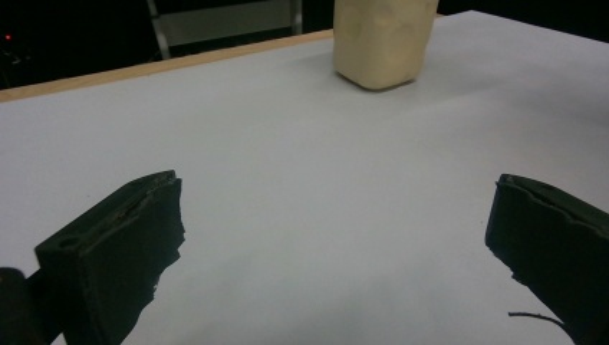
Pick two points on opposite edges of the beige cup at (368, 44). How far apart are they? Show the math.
True size: about 9.4 cm
Edges: (335, 44), (425, 44)
Apparent size = 425 - 335 = 90 px
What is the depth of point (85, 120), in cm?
29.3
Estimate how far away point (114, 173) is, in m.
0.234
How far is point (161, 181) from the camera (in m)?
0.079
